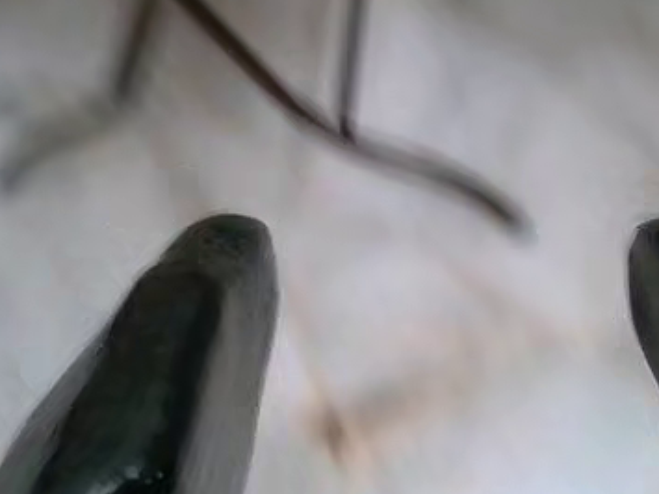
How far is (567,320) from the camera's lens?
792 mm

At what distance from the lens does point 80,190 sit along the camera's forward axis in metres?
0.92

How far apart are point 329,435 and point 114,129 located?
476mm

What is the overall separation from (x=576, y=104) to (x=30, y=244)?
2.208ft

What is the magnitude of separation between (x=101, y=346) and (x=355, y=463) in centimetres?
71.4

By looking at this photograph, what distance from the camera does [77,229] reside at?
89.5 centimetres

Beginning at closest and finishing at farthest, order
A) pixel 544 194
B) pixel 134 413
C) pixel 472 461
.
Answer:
pixel 134 413, pixel 472 461, pixel 544 194

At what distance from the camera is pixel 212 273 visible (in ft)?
0.25

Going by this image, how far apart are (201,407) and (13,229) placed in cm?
92.5

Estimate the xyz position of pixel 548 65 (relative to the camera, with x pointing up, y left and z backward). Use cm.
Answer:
(22.3, -27.1, -91.7)

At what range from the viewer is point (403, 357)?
0.80 metres

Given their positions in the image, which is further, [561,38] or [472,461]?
[561,38]

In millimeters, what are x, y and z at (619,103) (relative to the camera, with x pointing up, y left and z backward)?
(172, -347, -886)

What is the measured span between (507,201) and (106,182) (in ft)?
1.58

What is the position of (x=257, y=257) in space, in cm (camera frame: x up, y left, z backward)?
(-0.1, 0.9, -9.0)

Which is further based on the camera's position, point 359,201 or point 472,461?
point 359,201

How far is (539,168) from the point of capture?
2.829 feet

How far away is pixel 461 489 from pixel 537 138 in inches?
16.23

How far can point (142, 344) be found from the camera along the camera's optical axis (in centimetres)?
6.4

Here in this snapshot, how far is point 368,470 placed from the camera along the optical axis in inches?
29.25

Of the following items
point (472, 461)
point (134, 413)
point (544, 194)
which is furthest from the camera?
point (544, 194)

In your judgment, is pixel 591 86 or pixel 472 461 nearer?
pixel 472 461

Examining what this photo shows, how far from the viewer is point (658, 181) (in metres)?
0.84
